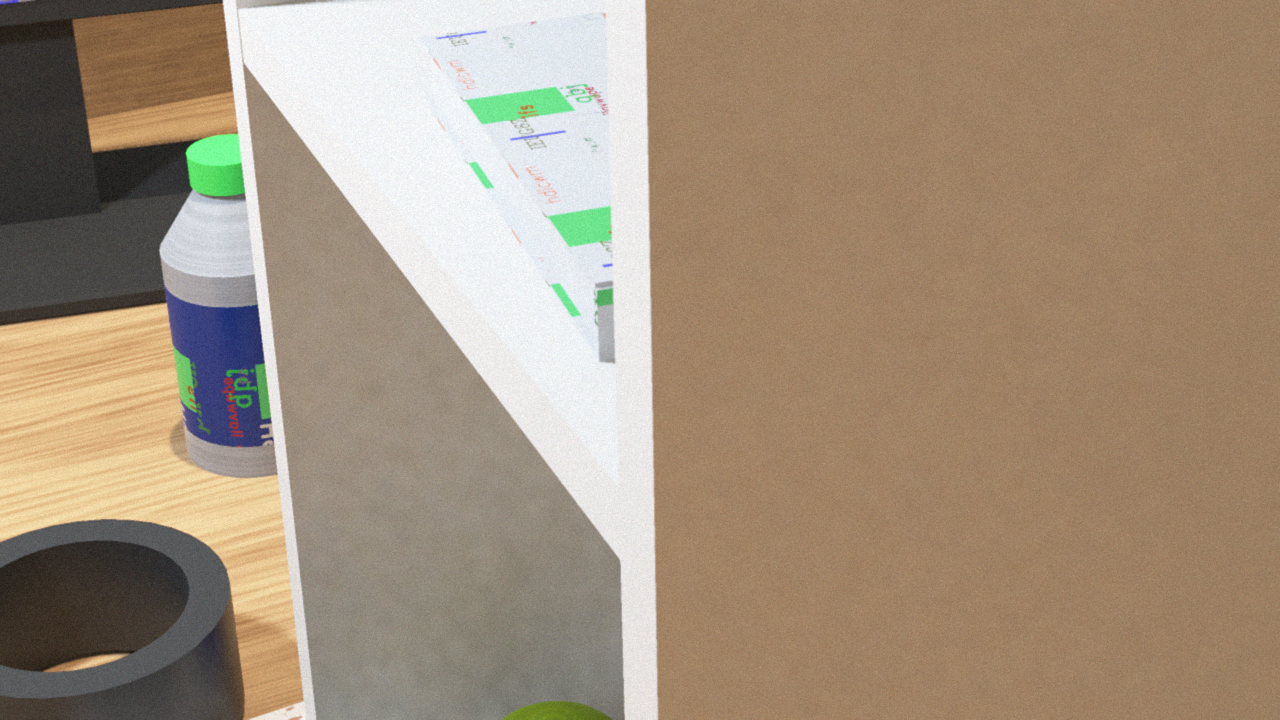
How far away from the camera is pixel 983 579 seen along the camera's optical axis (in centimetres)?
39.5

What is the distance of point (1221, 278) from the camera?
38.5 centimetres

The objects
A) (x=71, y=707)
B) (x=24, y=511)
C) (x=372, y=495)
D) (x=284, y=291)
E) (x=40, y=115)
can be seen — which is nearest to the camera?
(x=284, y=291)

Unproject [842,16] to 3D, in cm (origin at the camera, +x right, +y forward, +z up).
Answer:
(3.0, 33.0, 5.1)

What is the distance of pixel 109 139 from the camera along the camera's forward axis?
122.0 cm

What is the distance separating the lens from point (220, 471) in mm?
914

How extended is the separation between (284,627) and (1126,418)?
491 millimetres

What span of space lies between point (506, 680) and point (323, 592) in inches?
3.00

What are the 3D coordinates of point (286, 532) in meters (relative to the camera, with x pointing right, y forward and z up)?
(-0.107, 0.669, -0.052)

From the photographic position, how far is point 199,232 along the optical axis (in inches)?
34.30

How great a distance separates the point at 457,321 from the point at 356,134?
7.9 centimetres

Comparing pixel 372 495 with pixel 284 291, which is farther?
pixel 372 495

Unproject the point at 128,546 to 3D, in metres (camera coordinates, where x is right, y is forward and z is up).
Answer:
(-0.181, 0.785, -0.066)

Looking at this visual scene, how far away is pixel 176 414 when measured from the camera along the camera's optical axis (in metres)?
0.959

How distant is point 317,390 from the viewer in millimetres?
637

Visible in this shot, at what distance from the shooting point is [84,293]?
3.406 feet

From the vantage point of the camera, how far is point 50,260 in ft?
3.507

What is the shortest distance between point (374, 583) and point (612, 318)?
290 millimetres

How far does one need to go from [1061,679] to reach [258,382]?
533 mm

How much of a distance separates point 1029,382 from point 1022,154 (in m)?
0.043

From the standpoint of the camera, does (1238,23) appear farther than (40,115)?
No

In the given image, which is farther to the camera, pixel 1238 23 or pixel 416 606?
pixel 416 606

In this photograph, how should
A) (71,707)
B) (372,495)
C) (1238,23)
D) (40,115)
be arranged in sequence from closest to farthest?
(1238,23) < (372,495) < (71,707) < (40,115)
